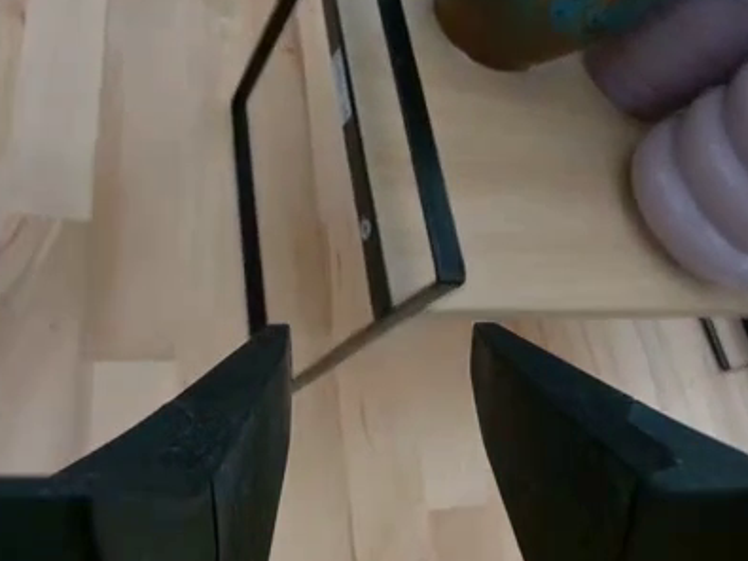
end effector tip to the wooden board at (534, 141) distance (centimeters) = 21.8
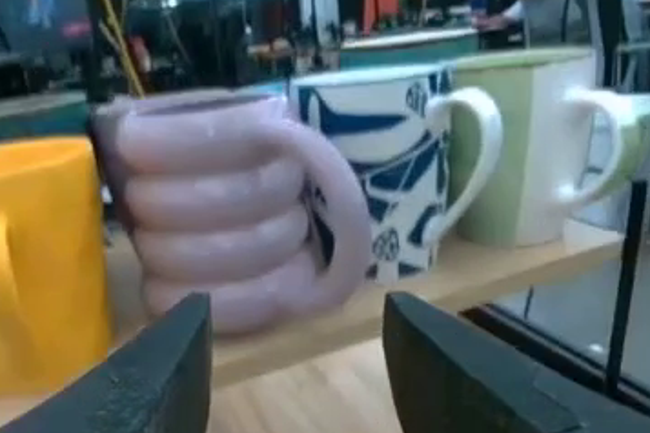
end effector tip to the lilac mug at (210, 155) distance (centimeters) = 14.7
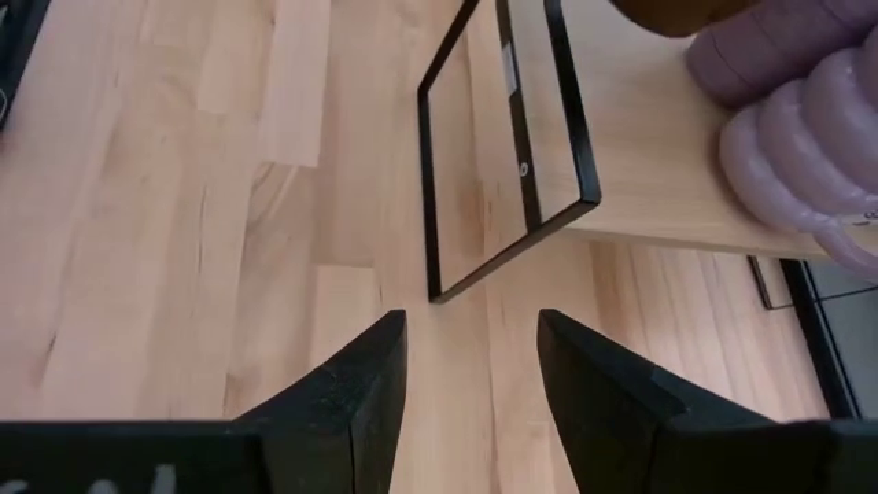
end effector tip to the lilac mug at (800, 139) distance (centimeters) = 23.7
